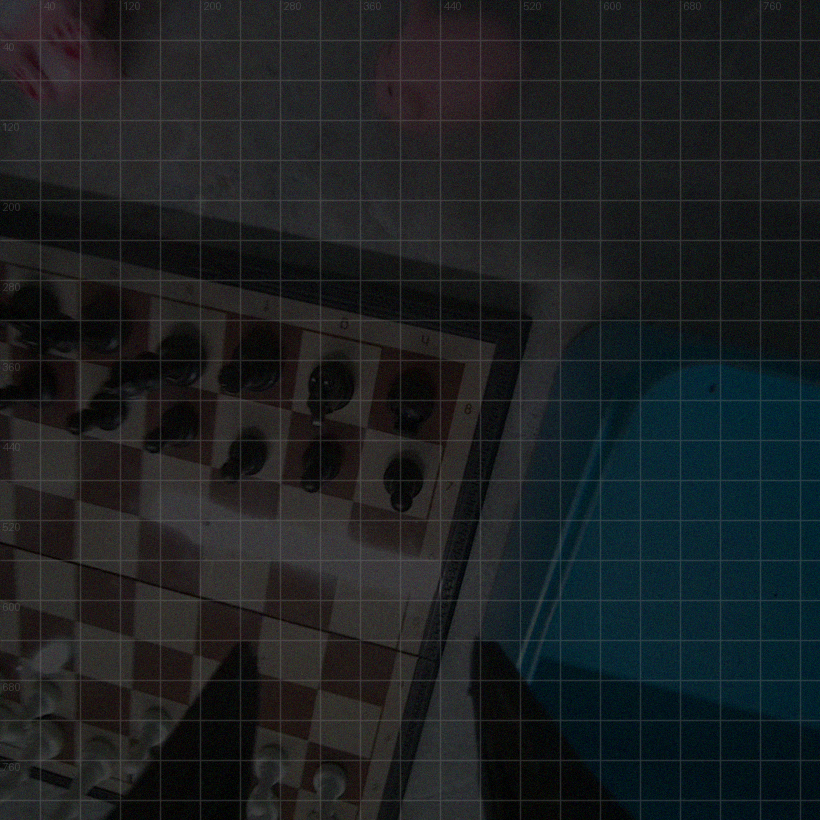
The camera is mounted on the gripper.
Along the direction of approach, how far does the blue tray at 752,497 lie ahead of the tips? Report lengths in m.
0.086 m
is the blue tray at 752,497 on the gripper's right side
yes
